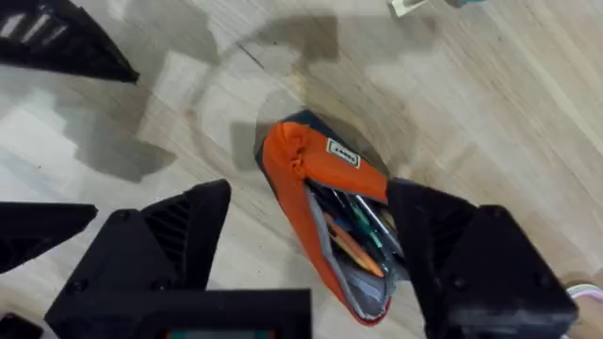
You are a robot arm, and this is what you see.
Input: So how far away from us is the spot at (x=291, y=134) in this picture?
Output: Maybe 30.6 cm.
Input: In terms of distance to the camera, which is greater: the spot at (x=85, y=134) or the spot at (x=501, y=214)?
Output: The spot at (x=85, y=134).
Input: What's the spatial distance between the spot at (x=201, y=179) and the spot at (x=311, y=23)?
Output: It's about 19.4 cm.
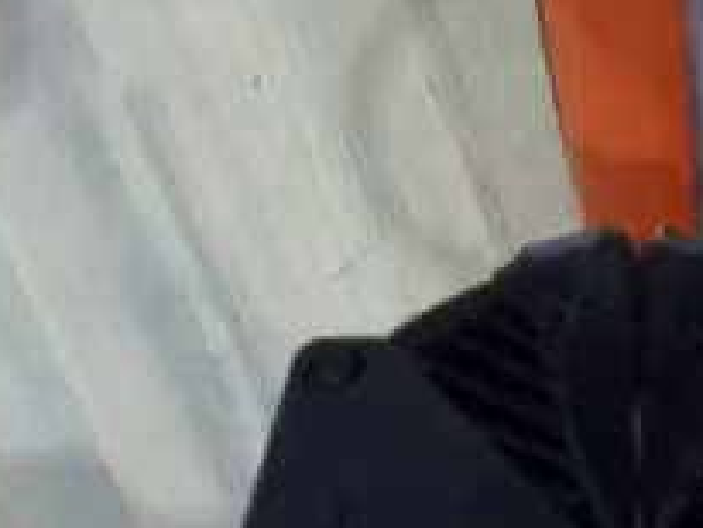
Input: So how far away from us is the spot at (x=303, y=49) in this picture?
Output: Maybe 35.5 cm.
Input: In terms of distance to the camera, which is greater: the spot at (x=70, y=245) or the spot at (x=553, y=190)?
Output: The spot at (x=70, y=245).
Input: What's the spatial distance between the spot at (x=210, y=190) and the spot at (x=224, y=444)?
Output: It's about 8.5 cm.
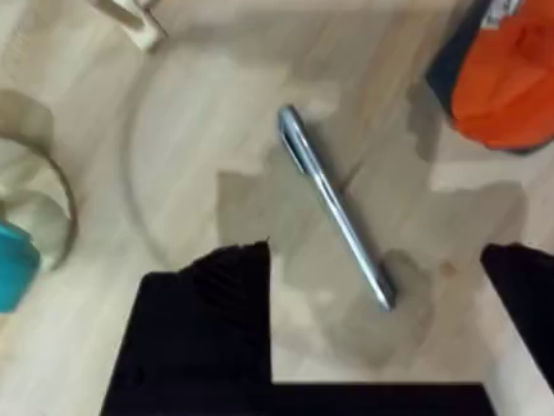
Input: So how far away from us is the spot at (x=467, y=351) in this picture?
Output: Maybe 30.0 cm.
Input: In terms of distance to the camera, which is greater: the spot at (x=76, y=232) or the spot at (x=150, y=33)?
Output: The spot at (x=76, y=232).
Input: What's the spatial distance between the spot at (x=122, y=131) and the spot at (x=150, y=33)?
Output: It's about 6.3 cm.
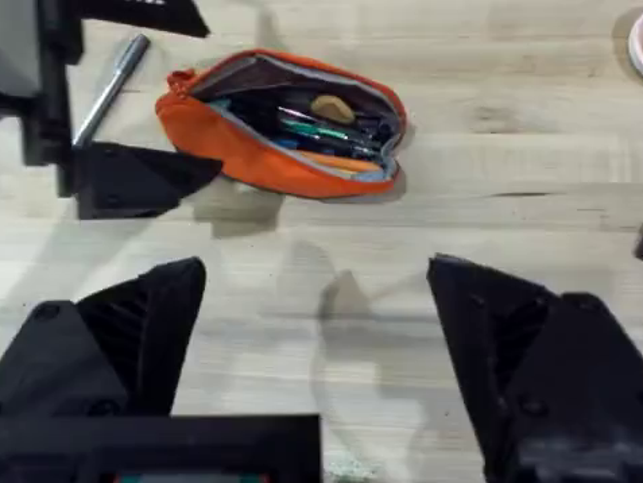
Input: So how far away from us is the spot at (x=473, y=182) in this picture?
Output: Maybe 46.3 cm.
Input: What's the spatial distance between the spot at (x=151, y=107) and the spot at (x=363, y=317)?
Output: It's about 30.3 cm.
